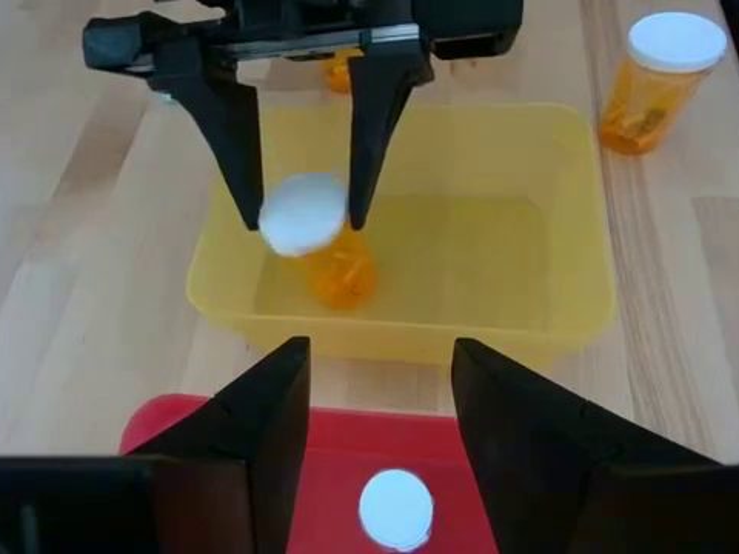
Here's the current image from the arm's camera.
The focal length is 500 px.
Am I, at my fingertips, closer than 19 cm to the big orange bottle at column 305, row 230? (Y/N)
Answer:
Y
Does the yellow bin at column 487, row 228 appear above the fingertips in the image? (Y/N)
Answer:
Y.
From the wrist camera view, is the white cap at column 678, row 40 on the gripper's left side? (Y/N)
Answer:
N
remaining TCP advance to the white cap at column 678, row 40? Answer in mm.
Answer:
About 187 mm, forward only.
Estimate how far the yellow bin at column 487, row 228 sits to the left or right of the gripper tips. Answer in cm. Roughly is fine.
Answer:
8 cm right or so.
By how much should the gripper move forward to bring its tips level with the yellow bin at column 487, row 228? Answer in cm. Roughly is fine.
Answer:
20 cm or so.
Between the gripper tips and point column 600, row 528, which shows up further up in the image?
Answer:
In the image, the gripper tips appear further up.
